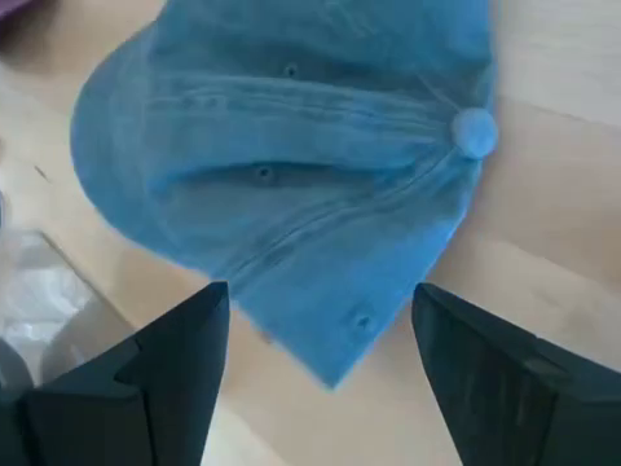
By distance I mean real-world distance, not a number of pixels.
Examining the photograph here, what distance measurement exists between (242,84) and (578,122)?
115mm

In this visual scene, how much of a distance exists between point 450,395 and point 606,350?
86mm

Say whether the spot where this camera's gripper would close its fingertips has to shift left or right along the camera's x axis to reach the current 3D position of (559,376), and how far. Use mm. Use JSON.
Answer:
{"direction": "right", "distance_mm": 30}

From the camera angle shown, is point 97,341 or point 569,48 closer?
point 569,48

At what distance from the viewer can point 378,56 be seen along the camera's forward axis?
0.497 ft

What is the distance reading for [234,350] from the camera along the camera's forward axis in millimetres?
225

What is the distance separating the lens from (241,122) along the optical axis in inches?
5.87

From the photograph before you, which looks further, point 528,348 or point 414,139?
point 414,139

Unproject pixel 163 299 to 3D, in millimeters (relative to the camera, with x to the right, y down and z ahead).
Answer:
(-91, 41, 255)

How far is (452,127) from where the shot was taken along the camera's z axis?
14.7 centimetres

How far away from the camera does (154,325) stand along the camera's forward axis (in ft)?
0.24

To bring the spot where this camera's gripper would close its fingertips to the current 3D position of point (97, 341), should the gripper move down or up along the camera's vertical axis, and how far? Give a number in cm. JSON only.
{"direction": "down", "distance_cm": 5.9}

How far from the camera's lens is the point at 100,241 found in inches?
11.40

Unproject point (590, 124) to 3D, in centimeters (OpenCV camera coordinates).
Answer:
(9.2, -3.6, 14.1)

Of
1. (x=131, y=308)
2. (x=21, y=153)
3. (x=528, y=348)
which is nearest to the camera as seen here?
(x=528, y=348)

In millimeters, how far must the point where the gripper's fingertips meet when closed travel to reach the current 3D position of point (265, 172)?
62

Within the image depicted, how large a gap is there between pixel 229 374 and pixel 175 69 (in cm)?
15.7

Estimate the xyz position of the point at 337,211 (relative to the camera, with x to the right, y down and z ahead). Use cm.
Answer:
(0.9, -0.7, 14.6)

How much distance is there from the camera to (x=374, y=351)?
0.601 feet

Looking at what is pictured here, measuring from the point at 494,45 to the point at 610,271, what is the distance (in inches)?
3.45

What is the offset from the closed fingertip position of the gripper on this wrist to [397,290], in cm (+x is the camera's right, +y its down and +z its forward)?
(2.3, 0.0, 3.1)

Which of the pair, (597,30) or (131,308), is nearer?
(597,30)

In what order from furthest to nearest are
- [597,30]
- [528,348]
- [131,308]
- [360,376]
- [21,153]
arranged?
[21,153] → [131,308] → [360,376] → [597,30] → [528,348]

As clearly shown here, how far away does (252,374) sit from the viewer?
0.717ft

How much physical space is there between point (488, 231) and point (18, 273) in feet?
1.23

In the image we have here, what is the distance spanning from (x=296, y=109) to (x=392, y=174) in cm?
4.1

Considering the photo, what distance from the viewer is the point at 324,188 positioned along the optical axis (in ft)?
0.49
